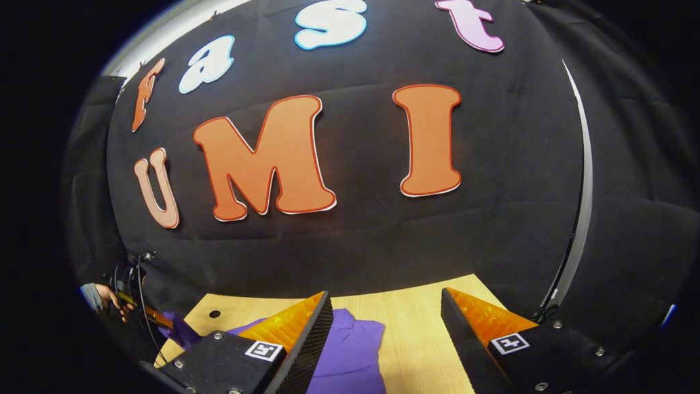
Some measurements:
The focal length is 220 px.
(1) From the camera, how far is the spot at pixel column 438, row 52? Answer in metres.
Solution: 0.380
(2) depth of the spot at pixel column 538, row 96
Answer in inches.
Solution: 14.9
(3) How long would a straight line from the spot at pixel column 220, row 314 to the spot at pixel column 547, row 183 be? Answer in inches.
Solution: 48.2
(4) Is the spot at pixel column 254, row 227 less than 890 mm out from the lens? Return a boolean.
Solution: True
